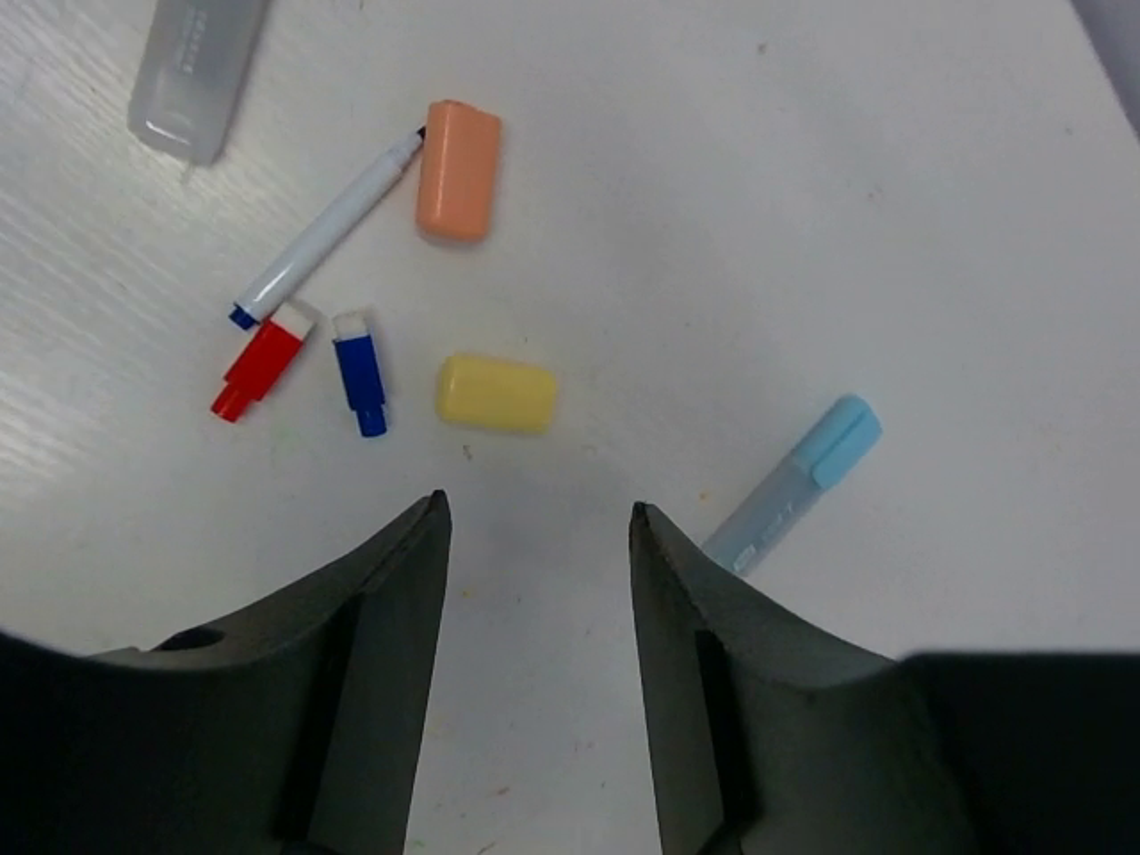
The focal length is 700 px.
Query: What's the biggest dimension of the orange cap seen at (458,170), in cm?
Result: 4.2 cm
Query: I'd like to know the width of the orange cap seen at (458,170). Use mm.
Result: 23 mm
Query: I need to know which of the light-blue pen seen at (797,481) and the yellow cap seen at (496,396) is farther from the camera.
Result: The light-blue pen
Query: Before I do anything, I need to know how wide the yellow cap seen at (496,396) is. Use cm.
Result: 2.5 cm
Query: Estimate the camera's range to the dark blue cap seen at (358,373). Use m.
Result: 0.225 m
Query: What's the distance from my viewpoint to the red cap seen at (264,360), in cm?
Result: 21.5 cm
